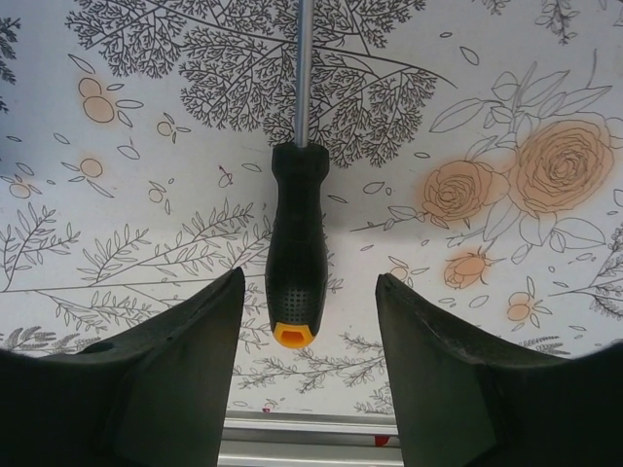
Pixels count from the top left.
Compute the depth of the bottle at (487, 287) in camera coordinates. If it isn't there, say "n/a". n/a
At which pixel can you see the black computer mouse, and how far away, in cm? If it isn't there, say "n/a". n/a
